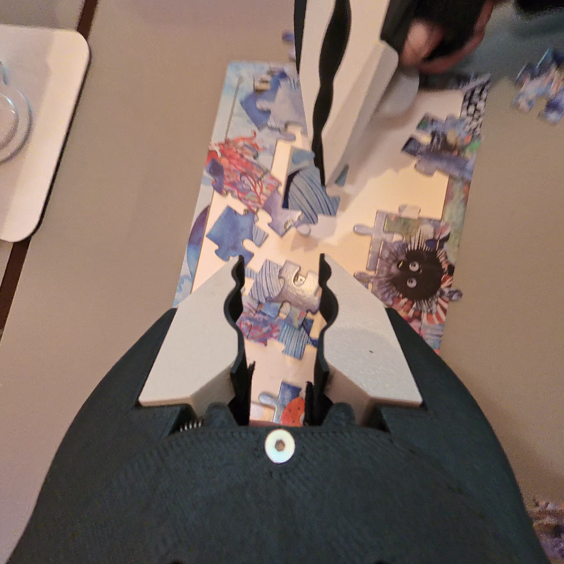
Please tell me whether pixel (503, 209) or pixel (165, 47) is farther from the camera. Pixel (165, 47).
Where along the depth axis is pixel (471, 326), counting from the camera? [centimetres] No need to be exact. 17 centimetres.
Between pixel (362, 410) and pixel (123, 238), which is further from where the shot was taken? Pixel (123, 238).
